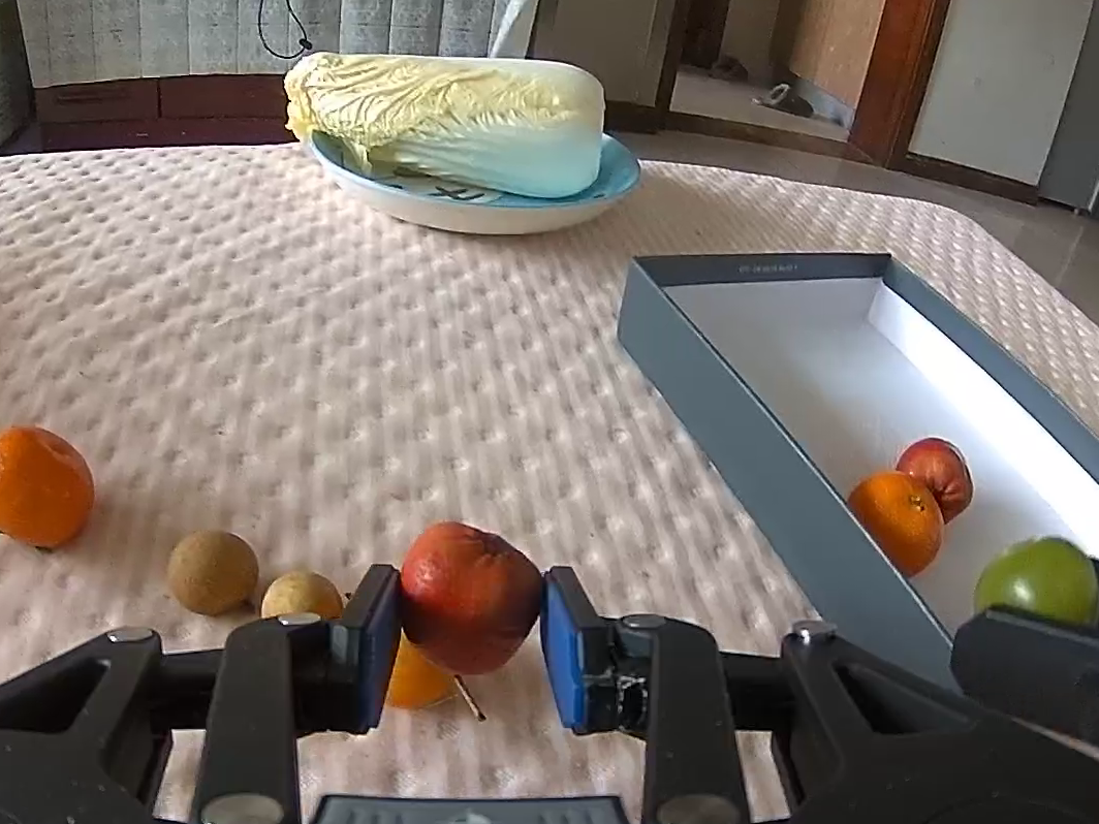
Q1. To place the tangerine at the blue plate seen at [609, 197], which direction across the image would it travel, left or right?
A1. right

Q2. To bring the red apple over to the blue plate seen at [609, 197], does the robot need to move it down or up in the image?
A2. up

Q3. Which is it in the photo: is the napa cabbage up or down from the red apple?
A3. up

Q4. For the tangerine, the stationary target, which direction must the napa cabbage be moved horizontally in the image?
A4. left

